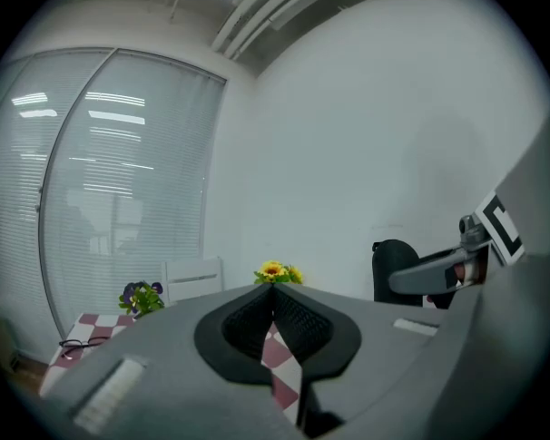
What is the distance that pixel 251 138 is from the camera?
961 mm

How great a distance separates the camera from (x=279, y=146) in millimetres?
724

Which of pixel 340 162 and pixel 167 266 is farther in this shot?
pixel 167 266

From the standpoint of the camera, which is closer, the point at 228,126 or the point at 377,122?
the point at 377,122

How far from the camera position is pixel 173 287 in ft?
2.08

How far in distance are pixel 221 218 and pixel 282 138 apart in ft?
2.09

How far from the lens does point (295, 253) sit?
59.6 cm

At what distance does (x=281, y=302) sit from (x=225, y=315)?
4.5cm

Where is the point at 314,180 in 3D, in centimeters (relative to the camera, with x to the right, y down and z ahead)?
(16.5, -16.7, 54.7)

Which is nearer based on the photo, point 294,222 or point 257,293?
point 257,293

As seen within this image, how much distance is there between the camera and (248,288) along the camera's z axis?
96 millimetres

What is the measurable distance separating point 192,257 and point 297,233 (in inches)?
25.70

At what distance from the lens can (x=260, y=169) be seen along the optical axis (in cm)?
83.5

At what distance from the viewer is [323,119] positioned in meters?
0.52

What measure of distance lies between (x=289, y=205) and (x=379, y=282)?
1.746ft

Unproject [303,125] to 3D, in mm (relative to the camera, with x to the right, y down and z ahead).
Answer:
(146, -476, 602)

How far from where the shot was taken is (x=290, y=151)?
65.7 cm
